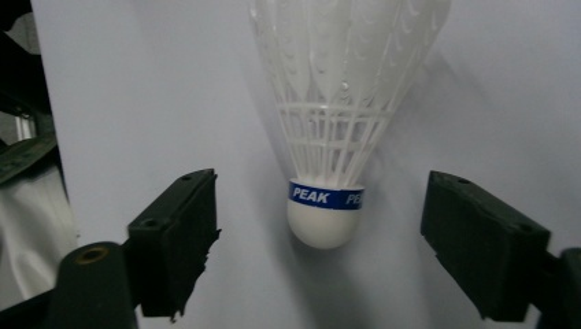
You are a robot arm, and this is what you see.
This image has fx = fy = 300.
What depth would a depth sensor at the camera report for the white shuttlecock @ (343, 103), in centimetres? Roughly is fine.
9

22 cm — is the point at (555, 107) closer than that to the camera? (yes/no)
yes

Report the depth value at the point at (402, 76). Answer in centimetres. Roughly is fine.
9

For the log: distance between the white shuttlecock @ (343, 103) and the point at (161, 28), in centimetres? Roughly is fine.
13

